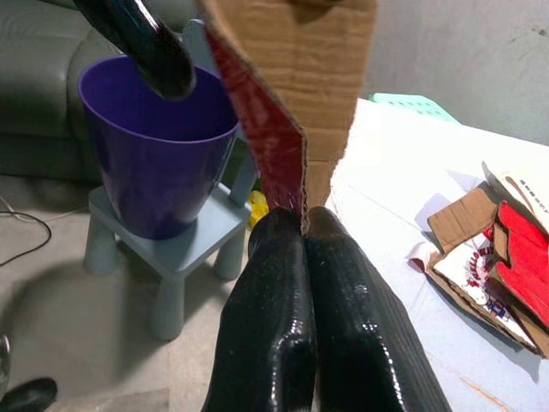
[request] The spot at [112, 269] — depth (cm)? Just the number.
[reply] 94.8
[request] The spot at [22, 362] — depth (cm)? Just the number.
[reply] 78.1
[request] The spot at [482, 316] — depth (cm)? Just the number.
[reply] 24.3
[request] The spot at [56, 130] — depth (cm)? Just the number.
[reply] 88.9
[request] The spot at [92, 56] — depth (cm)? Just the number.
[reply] 89.5
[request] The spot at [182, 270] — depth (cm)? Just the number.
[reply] 74.4
